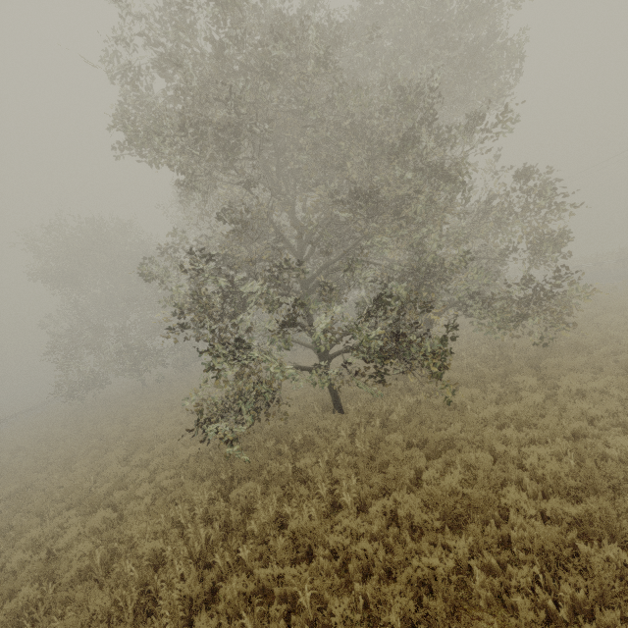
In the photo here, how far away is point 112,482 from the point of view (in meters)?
10.9

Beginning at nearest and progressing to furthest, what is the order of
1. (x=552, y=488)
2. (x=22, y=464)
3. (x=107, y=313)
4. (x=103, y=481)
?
1. (x=552, y=488)
2. (x=103, y=481)
3. (x=22, y=464)
4. (x=107, y=313)

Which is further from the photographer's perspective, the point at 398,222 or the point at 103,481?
the point at 103,481

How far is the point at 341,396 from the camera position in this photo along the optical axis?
13.1 metres

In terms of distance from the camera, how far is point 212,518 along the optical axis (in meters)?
7.82

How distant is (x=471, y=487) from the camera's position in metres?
6.34

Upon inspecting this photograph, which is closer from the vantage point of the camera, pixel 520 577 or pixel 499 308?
pixel 520 577

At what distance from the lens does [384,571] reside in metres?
5.33

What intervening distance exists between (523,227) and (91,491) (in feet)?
61.5

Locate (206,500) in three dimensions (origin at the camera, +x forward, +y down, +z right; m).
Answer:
(8.02, 4.78, -2.75)

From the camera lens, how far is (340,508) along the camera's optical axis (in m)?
7.41

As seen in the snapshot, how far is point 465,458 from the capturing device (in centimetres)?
718

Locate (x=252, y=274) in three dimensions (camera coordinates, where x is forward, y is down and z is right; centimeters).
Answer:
(1332, -169, -260)

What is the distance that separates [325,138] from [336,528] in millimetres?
10215

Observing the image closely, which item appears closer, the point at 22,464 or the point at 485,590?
the point at 485,590

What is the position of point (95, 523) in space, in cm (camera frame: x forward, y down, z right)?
(847, 565, -589)

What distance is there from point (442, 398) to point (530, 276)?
209 inches

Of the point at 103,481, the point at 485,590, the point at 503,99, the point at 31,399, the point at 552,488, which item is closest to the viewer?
the point at 485,590

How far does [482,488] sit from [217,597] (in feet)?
17.8

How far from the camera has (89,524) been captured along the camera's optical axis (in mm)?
8484

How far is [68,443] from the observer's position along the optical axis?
57.9ft

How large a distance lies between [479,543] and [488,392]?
6.54m

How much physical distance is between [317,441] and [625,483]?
23.9ft
